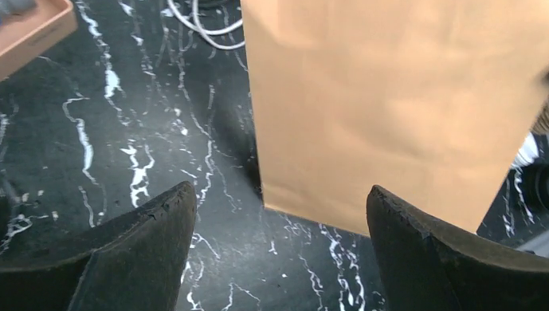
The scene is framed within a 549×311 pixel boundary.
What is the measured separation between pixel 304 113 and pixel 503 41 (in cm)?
13.0

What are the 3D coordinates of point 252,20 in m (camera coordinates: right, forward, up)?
(-0.014, 0.215, 0.085)

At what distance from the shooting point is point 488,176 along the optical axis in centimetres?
24.4

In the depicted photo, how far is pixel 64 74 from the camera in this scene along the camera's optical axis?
32.8cm

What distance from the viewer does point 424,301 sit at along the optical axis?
88mm

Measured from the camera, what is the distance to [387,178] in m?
0.266

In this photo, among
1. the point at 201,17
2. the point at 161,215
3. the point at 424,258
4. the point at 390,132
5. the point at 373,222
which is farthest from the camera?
the point at 201,17

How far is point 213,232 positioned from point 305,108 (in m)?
0.190

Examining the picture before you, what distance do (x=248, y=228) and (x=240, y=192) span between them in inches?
1.61

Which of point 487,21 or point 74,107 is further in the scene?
point 74,107

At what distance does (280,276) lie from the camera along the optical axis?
1.304 ft

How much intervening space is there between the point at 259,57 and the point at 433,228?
0.566 feet

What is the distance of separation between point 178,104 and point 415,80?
247 mm

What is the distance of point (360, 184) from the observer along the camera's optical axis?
280 mm

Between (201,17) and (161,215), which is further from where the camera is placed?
(201,17)

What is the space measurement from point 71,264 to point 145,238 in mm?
32

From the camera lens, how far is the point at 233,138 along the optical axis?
38.9 cm

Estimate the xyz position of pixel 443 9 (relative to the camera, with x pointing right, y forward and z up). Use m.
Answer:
(0.092, 0.181, 0.079)

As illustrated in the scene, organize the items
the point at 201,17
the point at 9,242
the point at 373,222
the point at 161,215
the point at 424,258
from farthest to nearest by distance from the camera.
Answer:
the point at 201,17 → the point at 9,242 → the point at 373,222 → the point at 161,215 → the point at 424,258

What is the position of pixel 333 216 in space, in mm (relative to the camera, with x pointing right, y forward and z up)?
(57, 329, -58)

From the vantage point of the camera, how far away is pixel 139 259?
0.095 meters

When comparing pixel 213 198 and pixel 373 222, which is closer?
pixel 373 222

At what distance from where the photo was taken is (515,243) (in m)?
0.573
